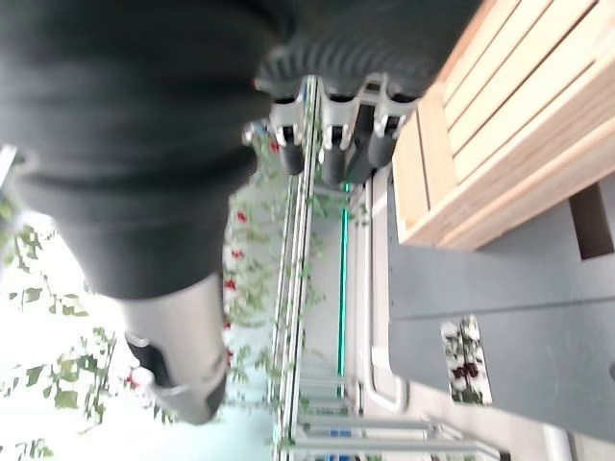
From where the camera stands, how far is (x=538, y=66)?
1.129 ft

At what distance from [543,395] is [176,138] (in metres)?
0.528

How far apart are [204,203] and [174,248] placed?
1.2 cm

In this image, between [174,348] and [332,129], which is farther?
[332,129]

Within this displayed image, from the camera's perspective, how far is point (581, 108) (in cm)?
21.8

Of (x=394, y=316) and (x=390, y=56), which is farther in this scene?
(x=394, y=316)

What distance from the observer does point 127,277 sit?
6.4 centimetres

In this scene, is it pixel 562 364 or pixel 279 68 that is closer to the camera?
pixel 279 68

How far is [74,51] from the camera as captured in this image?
4.2cm

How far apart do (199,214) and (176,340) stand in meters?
0.034

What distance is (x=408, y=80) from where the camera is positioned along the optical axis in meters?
0.095

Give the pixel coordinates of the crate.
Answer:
[500, 144]

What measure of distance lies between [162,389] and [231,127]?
69mm

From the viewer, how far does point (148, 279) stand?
0.065 meters

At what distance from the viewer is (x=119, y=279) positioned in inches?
2.53

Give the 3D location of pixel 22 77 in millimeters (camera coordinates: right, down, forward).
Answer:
(-40, -25, 44)

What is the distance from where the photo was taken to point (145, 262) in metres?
0.063

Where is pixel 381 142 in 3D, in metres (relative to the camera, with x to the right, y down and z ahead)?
(0.047, -0.054, 0.161)
